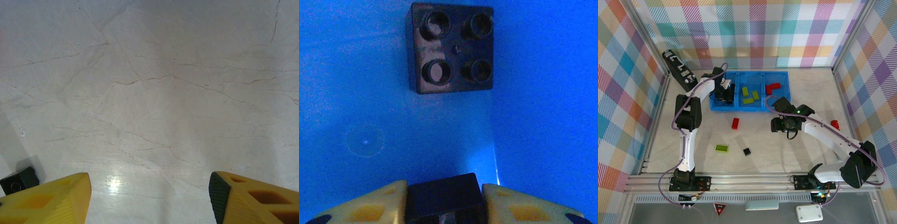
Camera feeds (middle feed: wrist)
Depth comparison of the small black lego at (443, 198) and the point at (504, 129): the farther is the point at (504, 129).
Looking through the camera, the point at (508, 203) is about 0.07 m away.
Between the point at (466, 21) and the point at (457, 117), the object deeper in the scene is the point at (457, 117).
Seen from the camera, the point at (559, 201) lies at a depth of 0.08 m.
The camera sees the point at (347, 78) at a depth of 0.08 m.
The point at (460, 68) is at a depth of 0.08 m.
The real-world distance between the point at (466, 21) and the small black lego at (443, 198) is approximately 0.07 m.
